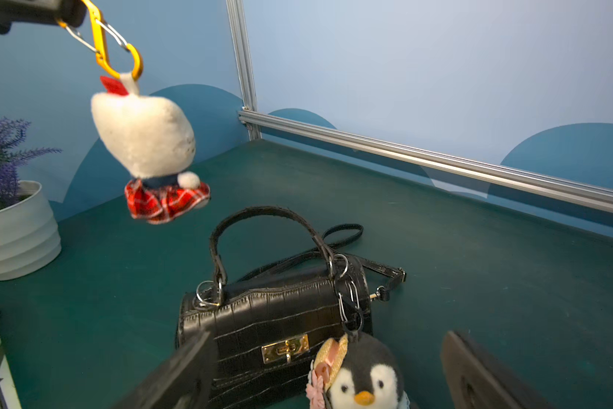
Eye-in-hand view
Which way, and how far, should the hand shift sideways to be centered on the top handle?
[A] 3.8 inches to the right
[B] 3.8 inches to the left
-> B
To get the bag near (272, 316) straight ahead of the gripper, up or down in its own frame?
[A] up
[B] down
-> B
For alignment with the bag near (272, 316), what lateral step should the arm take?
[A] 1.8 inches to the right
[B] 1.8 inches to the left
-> B
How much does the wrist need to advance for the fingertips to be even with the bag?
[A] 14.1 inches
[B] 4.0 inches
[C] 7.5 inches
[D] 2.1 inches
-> B
